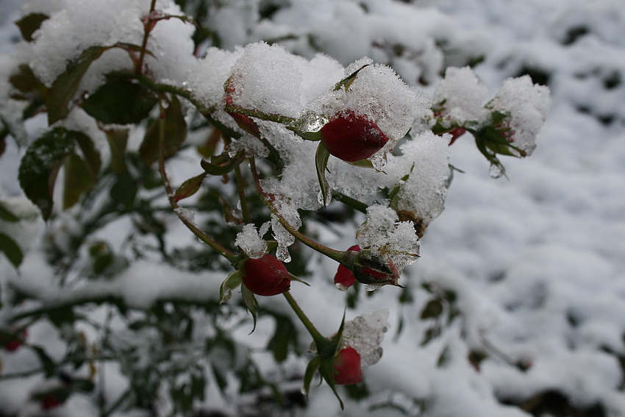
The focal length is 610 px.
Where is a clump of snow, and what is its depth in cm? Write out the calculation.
Pixel: (375, 99)
Opposite edges: (320, 95), (426, 107)
Span in pixels = sqrt((426 - 320)^2 + (107 - 95)^2) = 107 px
Physical span: about 2.5 cm
Depth = focal length * physical span / span in pixels = 610 * 2.5 / 107 = 14.3 cm
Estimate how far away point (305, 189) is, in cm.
16.1
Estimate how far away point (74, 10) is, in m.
0.210
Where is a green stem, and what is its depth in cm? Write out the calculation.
Pixel: (174, 202)
Opposite edges: (159, 102), (230, 261)
Span in pixels = sqrt((230 - 159)^2 + (261 - 102)^2) = 174 px
Physical span: about 4.5 cm
Depth = focal length * physical span / span in pixels = 610 * 4.5 / 174 = 15.8 cm
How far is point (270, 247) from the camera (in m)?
0.158
